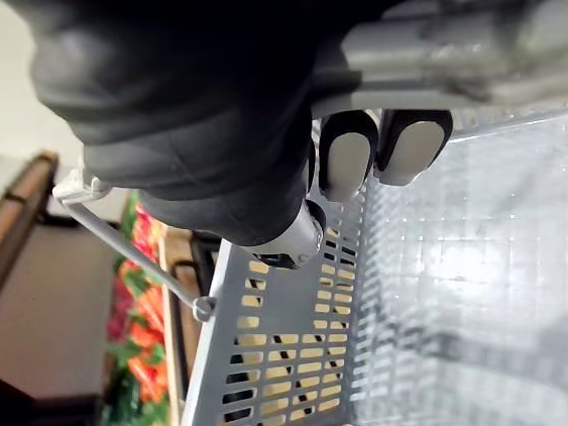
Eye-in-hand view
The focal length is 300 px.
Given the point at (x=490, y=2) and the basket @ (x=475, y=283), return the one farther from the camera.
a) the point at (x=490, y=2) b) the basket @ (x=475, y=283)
b) the basket @ (x=475, y=283)
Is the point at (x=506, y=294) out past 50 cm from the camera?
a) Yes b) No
b) No
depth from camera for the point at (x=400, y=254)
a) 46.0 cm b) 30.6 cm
b) 30.6 cm
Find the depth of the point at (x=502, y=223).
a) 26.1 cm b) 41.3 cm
a) 26.1 cm
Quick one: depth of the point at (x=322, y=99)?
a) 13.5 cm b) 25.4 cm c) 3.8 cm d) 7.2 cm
d) 7.2 cm
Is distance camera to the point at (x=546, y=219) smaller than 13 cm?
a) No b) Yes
a) No
